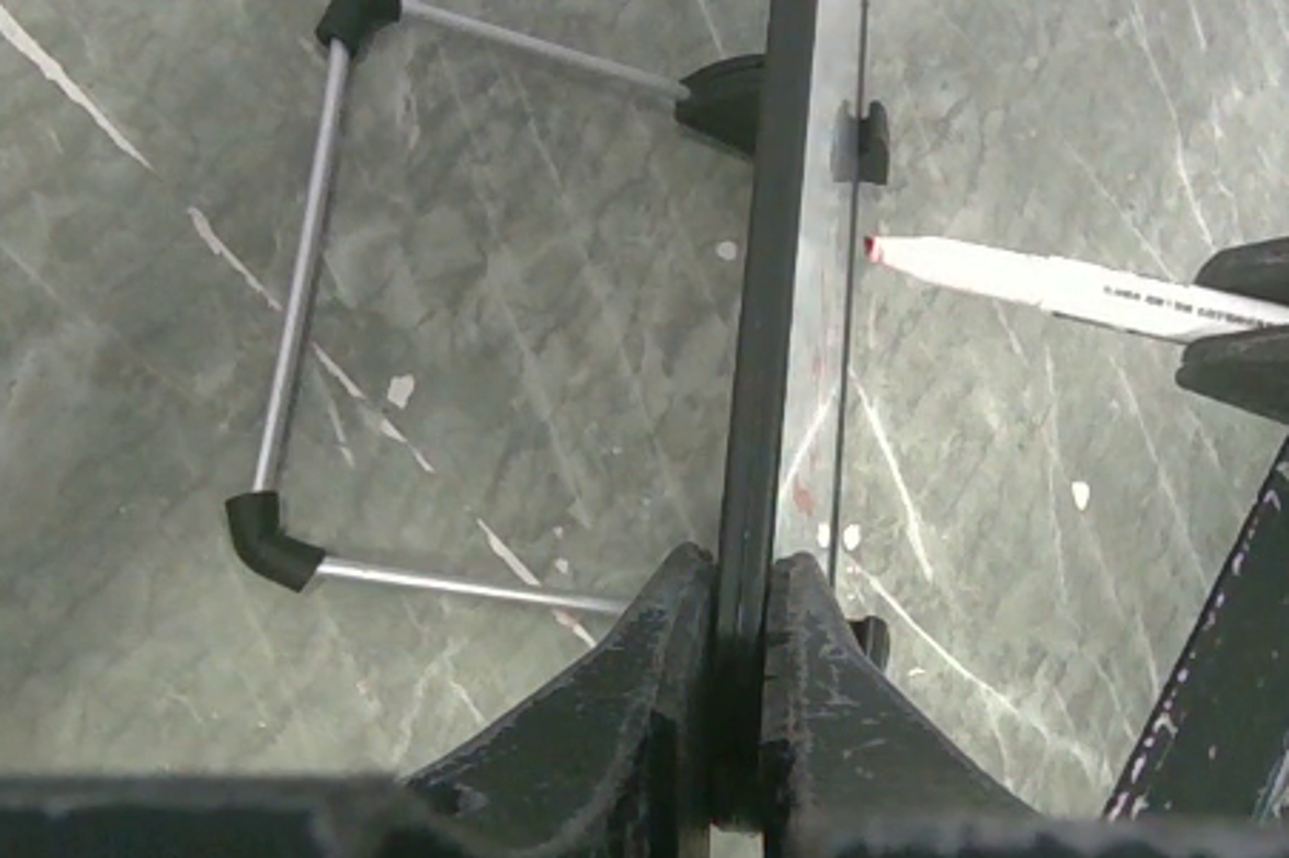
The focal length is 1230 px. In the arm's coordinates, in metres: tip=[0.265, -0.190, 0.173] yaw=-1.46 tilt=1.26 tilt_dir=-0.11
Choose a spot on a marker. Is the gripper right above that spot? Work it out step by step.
Marker: at (1142, 306)
Where the gripper would land: (356, 685)
Offset right in the image ~ 0.072 m
Offset up in the image ~ 0.052 m
Image right, in the arm's axes = (cos(yaw), sin(yaw)) = (cos(-1.46), sin(-1.46)) = (0.111, -0.994)
Image up, in the arm's axes = (-sin(yaw), cos(yaw)) = (0.994, 0.111)
Move = offset right * image right + offset up * image up = 0.072 * (0.111, -0.994) + 0.052 * (0.994, 0.111) = (0.060, -0.066) m
New position = tip + move = (0.265, -0.190) + (0.060, -0.066) = (0.325, -0.256) m
Length of the move = sqrt(0.060**2 + (-0.066)**2) = 0.089 m
Lined up (within 0.02 m)? 0.089 >= 0.02, so no
